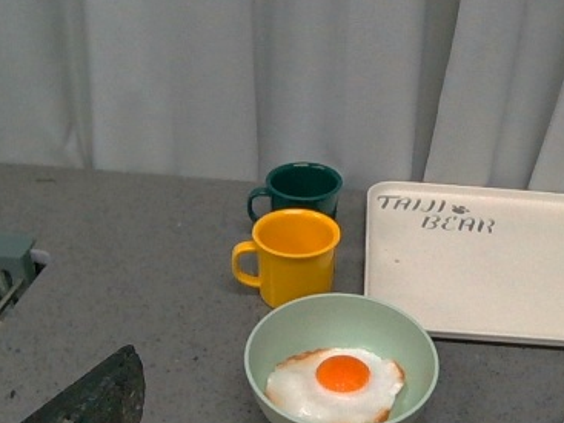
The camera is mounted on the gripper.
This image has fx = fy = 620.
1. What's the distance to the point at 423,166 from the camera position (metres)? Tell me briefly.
The depth is 0.739 m.
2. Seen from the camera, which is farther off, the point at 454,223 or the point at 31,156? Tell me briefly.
The farther one is the point at 31,156.
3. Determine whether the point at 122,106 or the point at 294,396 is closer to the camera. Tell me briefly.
The point at 294,396, by the look of it.
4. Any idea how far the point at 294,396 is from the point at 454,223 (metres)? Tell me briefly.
The distance is about 0.341 m.
